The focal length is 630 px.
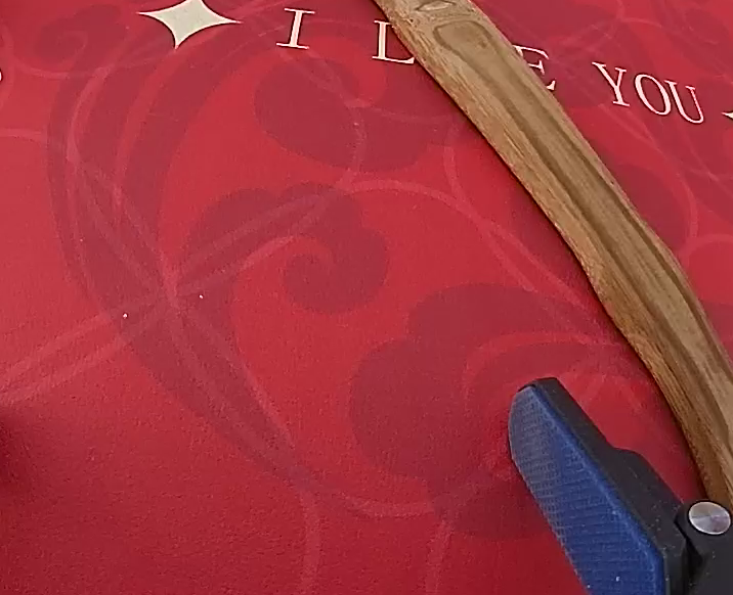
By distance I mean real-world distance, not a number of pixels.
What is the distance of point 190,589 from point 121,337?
5.0cm

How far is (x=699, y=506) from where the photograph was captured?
79mm

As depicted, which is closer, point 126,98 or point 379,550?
point 379,550

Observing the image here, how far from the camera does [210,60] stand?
15.5 cm

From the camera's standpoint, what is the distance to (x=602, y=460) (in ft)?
0.299

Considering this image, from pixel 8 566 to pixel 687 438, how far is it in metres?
0.136

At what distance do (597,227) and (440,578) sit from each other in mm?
82

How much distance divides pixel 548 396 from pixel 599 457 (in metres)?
0.019

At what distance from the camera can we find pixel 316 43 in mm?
165

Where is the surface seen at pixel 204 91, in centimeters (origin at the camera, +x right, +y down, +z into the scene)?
(-4.0, -5.2, 15.0)

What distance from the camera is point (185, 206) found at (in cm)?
13.3

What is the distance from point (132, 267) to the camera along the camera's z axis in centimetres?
12.4

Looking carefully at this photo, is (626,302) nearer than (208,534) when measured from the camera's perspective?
No

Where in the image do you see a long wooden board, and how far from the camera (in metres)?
(525, 126), 0.150 metres

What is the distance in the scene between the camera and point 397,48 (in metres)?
0.169

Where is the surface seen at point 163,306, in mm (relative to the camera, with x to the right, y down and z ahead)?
(-40, 2, 122)

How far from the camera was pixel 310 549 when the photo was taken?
0.105m

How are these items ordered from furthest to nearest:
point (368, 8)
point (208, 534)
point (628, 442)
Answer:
1. point (368, 8)
2. point (628, 442)
3. point (208, 534)

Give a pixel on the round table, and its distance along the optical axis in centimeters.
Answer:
(239, 218), 13.4 centimeters
